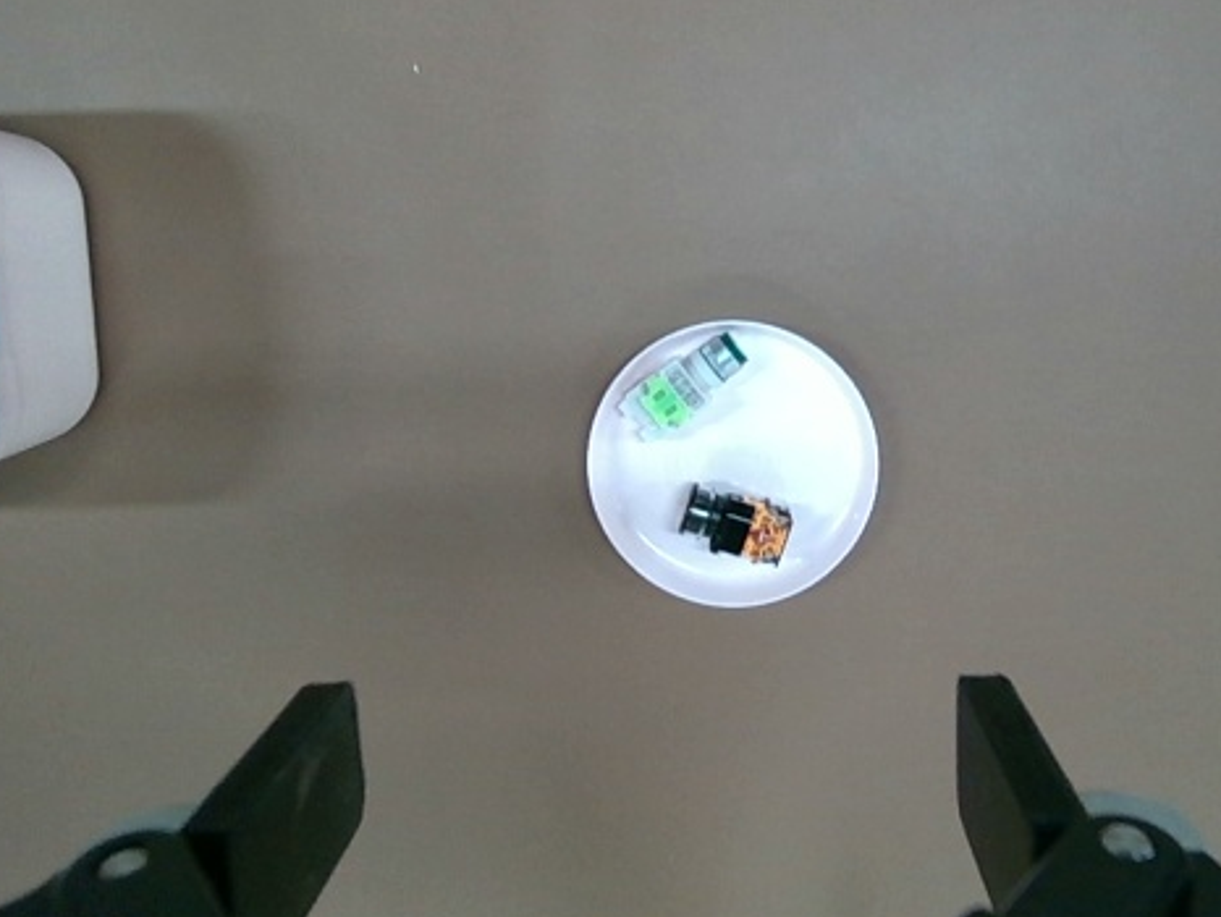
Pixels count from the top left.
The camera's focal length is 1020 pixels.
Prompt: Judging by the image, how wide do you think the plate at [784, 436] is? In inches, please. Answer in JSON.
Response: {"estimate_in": 7}

